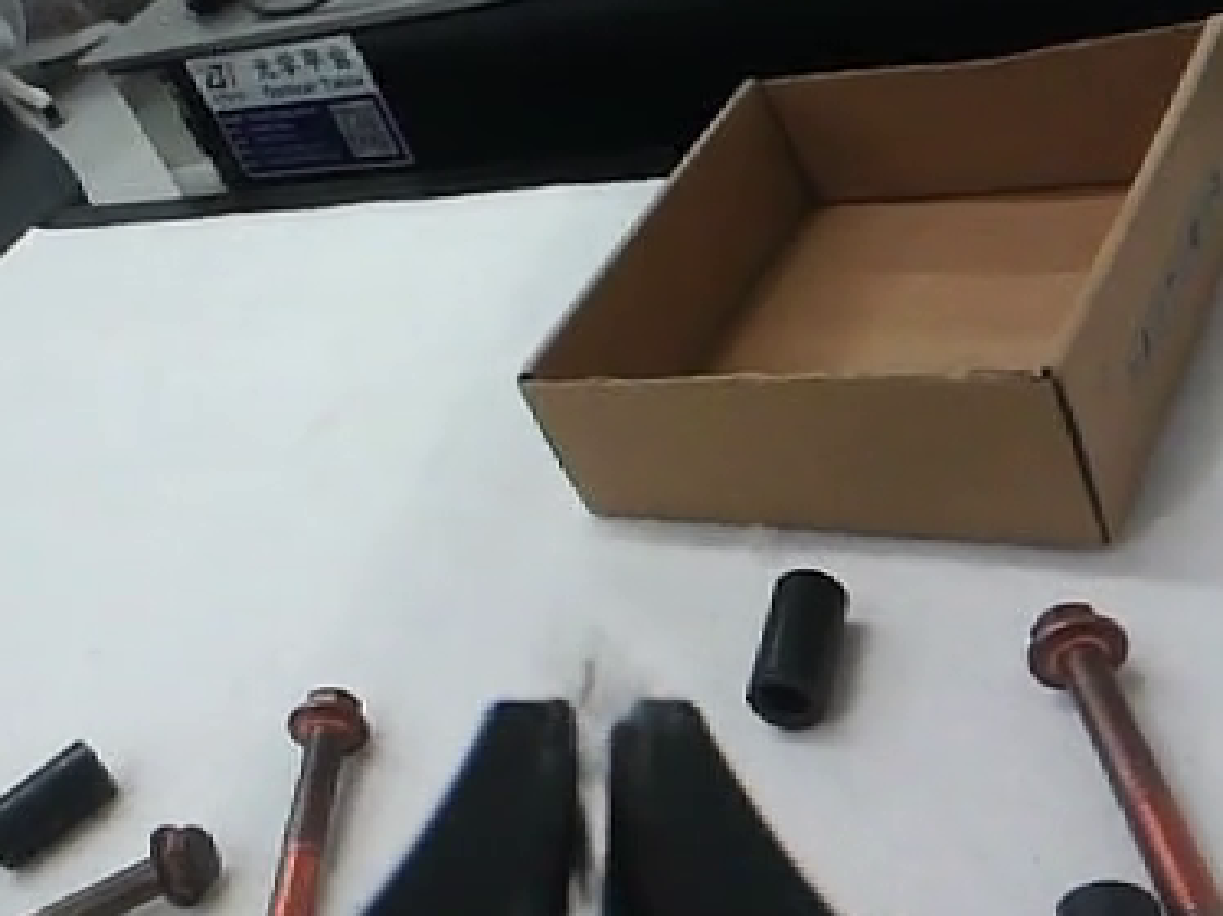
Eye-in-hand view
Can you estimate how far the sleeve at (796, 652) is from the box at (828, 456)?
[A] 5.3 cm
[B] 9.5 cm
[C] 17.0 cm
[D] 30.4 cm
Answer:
[A] 5.3 cm
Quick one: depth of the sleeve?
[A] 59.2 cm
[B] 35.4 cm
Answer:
[B] 35.4 cm
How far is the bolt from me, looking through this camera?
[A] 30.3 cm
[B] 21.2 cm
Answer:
[A] 30.3 cm
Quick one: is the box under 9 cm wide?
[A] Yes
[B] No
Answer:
[B] No
